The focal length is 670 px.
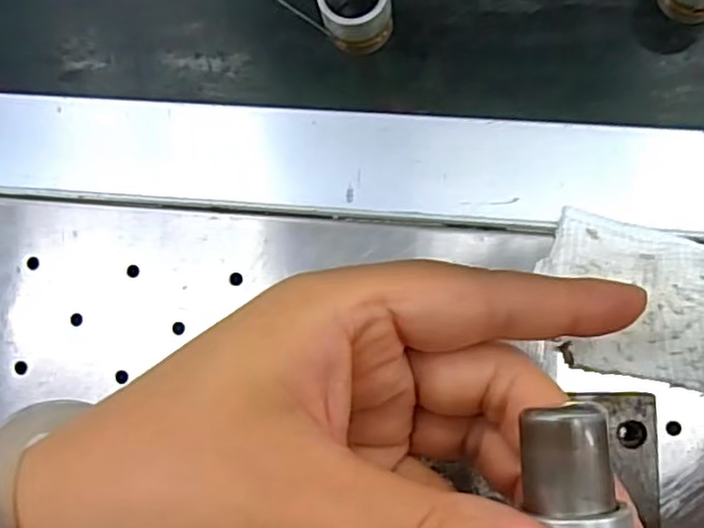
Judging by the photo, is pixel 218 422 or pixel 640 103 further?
pixel 640 103

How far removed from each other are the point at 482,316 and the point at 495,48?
0.434ft

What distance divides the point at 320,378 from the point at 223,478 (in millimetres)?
29

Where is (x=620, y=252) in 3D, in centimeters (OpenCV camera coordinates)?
(9.1, -0.3, 22.2)

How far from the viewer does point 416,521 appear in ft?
0.42

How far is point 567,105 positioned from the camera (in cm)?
24.7

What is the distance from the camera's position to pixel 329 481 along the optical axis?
0.435ft

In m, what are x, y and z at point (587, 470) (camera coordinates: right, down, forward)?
(0.050, 0.044, 0.135)

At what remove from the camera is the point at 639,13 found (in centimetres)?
24.8

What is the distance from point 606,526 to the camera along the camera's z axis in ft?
0.43

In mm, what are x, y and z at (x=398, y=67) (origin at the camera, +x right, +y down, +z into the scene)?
(19, -73, 258)

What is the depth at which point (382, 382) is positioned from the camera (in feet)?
0.53

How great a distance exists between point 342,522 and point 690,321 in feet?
0.49

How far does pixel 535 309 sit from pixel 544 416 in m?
0.03

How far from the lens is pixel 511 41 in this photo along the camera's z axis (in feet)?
0.83

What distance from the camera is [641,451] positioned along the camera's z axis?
20.8 cm

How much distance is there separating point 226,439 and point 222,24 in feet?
0.62

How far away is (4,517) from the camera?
0.489 ft
